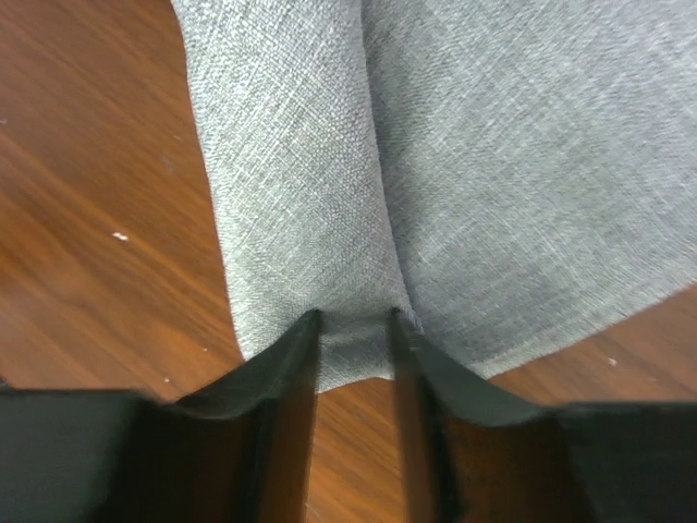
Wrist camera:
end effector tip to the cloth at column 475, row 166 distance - 6.5 centimetres
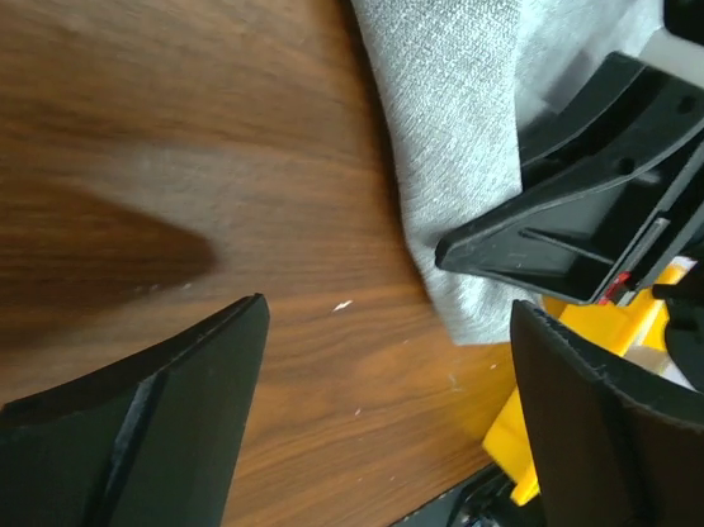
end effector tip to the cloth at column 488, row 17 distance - 8.8 centimetres
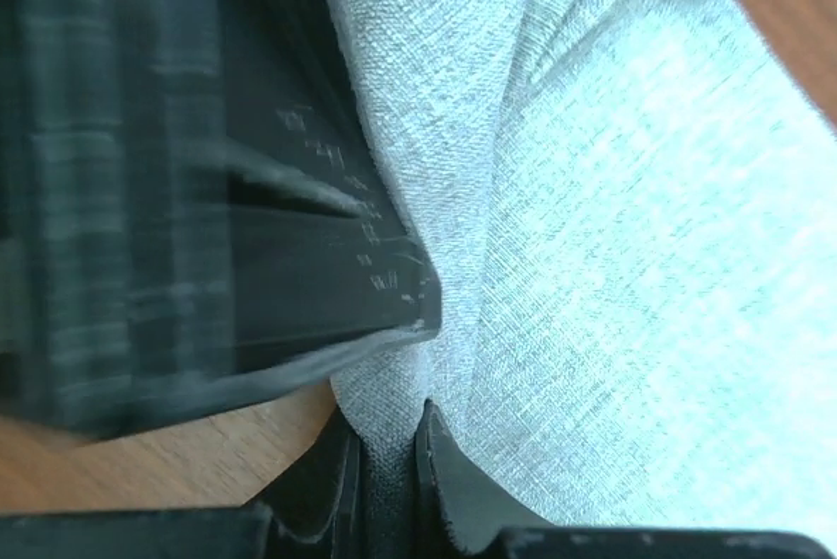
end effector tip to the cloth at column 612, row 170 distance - 8.8 centimetres
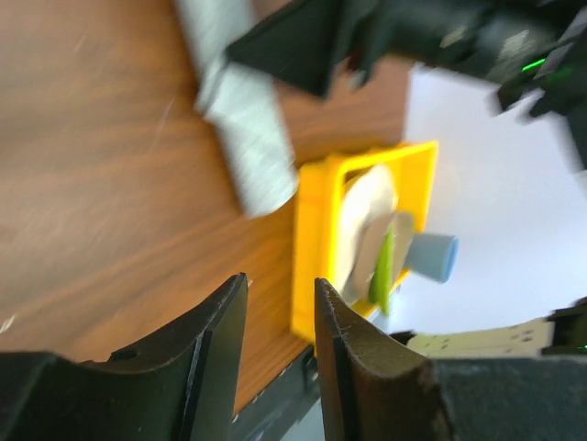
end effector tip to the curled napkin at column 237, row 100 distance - 17.3 centimetres
